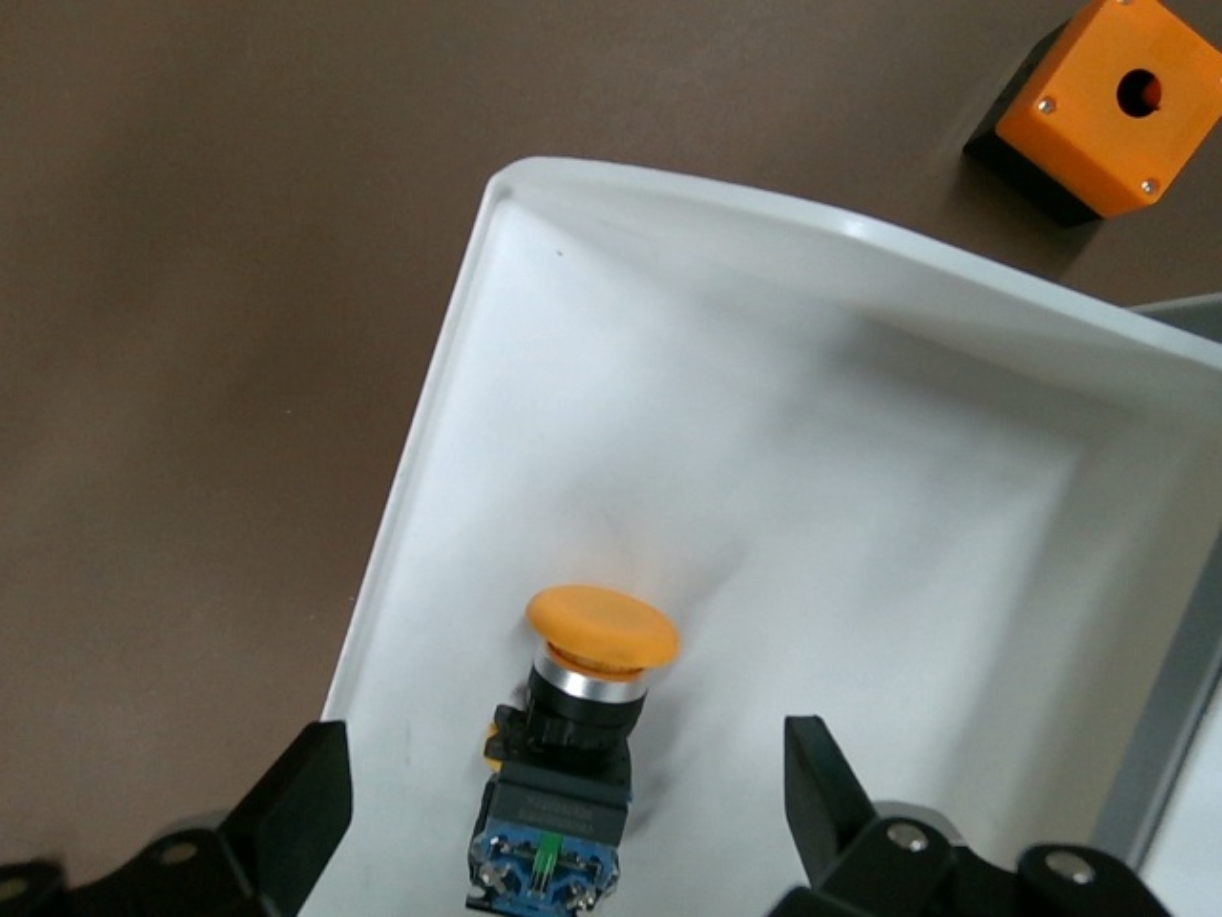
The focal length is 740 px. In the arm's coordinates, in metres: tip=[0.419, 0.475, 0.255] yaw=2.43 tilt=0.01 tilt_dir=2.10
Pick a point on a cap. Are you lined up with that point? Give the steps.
Cap: pixel (602, 631)
Where the gripper would land: (567, 718)
Error right in the picture ≈ 0.009 m
Error up in the picture ≈ 0.021 m
Picture right, in the arm's axes = (cos(yaw), sin(yaw)) = (cos(2.43), sin(2.43)) = (-0.757, 0.653)
Picture up, in the arm's axes = (-sin(yaw), cos(yaw)) = (-0.653, -0.757)
Move = error right · picture right + error up · picture up = 0.009 · (-0.757, 0.653) + 0.021 · (-0.653, -0.757) = (-0.021, -0.010) m
Target = tip + move = (0.419, 0.475) + (-0.021, -0.010) = (0.398, 0.465) m
Length of the move = √((-0.021)² + (-0.010)²) = 0.023 m
Lined up (within 0.02 m)? 0.023 ≥ 0.02, so no
